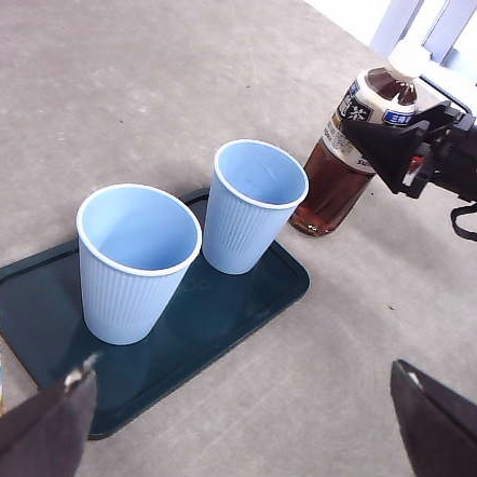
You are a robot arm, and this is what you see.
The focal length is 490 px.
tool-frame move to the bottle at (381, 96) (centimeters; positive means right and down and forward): +11.5, -5.5, +33.2
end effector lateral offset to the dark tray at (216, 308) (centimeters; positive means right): -2.7
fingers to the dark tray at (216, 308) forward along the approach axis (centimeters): 29.5
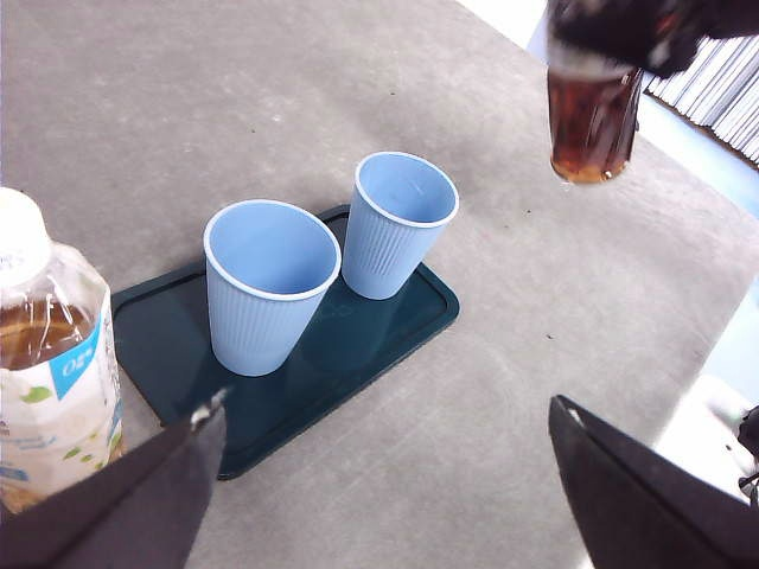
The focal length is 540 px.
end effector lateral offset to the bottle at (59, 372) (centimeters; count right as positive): -12.1
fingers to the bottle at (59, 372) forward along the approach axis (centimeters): 6.9
